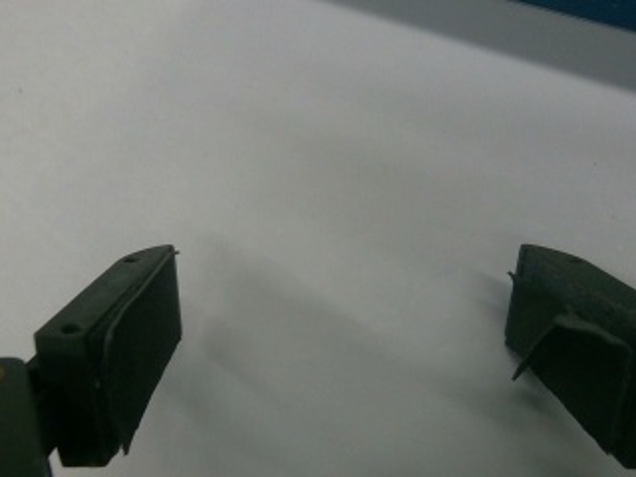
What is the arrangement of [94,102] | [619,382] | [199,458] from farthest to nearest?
[94,102], [199,458], [619,382]

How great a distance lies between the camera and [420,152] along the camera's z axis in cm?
12.6

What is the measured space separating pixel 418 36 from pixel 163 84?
0.285 feet

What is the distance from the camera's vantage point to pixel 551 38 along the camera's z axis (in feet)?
0.453

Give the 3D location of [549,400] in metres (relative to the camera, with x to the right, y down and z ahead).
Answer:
(0.052, 0.037, 0.099)

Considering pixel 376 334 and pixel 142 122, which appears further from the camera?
pixel 142 122

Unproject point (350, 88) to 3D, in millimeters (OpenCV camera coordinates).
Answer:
(10, -48, 138)

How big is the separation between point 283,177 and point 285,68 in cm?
4.2

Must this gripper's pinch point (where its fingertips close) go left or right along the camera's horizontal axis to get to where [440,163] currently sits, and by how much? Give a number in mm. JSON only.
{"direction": "right", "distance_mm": 30}

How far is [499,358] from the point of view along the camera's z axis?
0.103 m

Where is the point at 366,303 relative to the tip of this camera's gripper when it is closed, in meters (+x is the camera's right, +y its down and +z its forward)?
(0.007, 0.010, -0.002)

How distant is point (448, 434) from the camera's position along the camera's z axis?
3.86 inches

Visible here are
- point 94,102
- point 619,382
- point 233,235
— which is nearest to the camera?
point 619,382

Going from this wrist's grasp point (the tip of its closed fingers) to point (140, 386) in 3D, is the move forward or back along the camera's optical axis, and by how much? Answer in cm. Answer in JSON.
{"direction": "back", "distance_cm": 4.0}

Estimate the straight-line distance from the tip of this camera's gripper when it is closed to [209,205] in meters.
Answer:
0.042

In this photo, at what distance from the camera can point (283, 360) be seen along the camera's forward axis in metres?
0.107

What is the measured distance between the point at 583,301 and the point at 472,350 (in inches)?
1.49

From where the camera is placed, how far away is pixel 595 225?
0.372 feet

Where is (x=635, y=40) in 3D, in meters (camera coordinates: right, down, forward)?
(0.097, -0.060, 0.134)

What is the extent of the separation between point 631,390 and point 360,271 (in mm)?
63

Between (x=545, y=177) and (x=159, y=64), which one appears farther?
(x=159, y=64)

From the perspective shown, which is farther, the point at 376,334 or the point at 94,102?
the point at 94,102

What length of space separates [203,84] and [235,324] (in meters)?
0.083

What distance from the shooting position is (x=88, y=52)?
0.155 meters

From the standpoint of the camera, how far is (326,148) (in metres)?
0.130

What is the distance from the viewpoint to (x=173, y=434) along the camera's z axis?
0.336 feet

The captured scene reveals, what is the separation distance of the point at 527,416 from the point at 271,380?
0.059m
